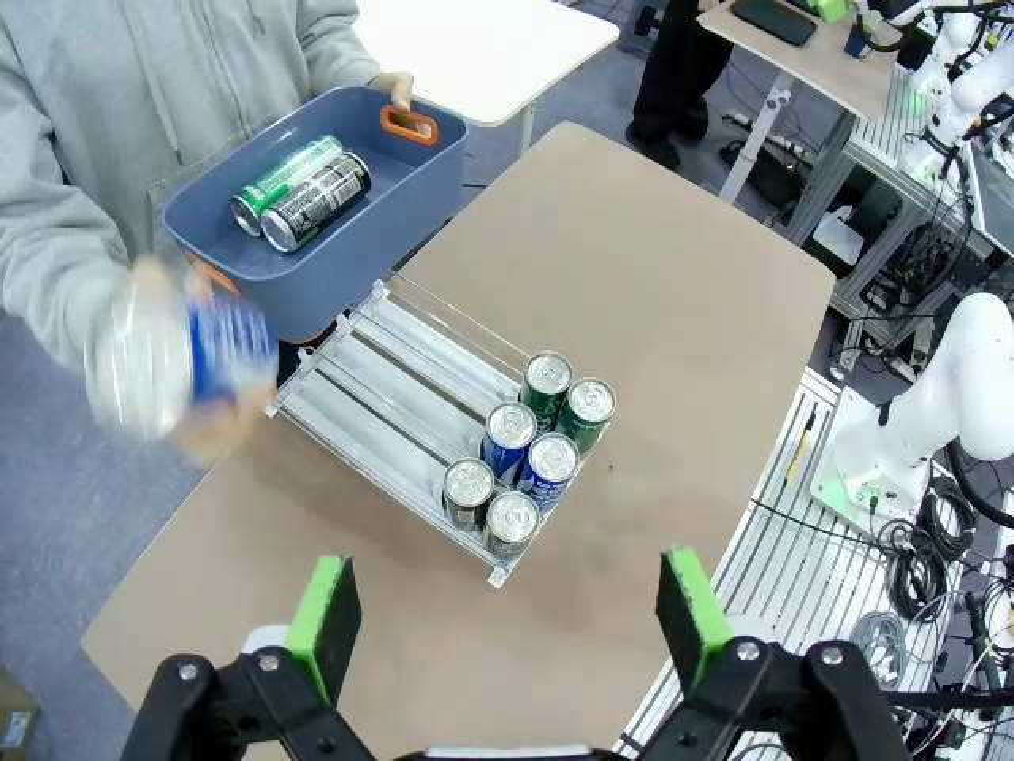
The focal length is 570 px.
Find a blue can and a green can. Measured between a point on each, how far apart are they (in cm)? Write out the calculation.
Blue can: at (512, 427), depth ≈ 57.5 cm
Green can: at (276, 183), depth ≈ 53.6 cm
Gap in the image plane ≈ 35.2 cm
Depth gap = 57.5 − 53.6 = 3.9 cm
Total distance = √(gap in the image plane² + depth gap²) = √(35.2² + 3.9²) = 35.4 cm
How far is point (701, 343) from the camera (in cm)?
81.9
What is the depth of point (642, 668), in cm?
60.7
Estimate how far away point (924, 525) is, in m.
0.836
